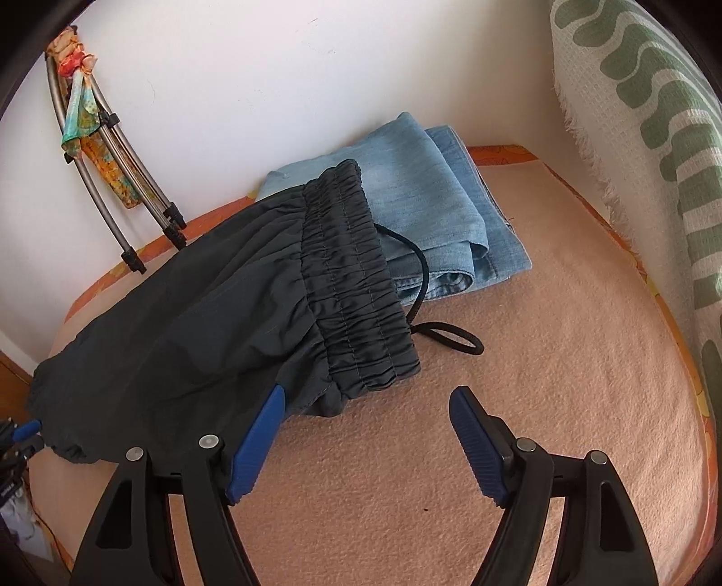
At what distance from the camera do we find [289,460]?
0.157 metres

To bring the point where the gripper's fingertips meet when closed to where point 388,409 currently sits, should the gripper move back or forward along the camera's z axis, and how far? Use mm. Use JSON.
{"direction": "forward", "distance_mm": 37}

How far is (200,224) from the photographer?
38.7cm

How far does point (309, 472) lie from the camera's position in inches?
5.94

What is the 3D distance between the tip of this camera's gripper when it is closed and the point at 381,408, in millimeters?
46

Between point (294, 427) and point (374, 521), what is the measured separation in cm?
8.0

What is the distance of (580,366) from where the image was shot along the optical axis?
0.487 feet

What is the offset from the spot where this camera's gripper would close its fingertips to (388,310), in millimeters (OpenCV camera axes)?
(13, -38, 23)

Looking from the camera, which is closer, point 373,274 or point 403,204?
point 373,274

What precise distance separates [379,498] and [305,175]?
32.9 centimetres

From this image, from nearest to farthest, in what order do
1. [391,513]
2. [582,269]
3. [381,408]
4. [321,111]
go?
[391,513] → [381,408] → [582,269] → [321,111]

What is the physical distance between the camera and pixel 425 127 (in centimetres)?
33.7

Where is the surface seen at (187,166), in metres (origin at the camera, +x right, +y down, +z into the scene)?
(-0.276, -0.231, 0.330)

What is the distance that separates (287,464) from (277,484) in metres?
0.016

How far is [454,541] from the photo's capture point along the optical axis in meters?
0.110

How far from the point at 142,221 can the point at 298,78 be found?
1.238ft

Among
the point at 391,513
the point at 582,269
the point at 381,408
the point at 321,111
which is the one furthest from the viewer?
the point at 321,111

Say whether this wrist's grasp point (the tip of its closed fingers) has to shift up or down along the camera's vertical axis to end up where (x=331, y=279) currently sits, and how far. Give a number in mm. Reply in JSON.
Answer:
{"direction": "up", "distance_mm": 56}

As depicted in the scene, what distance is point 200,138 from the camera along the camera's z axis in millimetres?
301

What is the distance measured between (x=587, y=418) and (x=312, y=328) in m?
0.186

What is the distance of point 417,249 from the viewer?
6.72 inches

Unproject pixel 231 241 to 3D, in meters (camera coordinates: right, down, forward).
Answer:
(-0.107, -0.058, 0.205)

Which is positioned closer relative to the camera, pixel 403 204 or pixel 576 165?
pixel 403 204

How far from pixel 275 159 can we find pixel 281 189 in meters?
0.109

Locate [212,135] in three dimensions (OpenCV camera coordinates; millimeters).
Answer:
(-219, -259, 303)

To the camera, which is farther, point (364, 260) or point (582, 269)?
point (582, 269)

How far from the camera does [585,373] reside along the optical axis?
5.70 inches
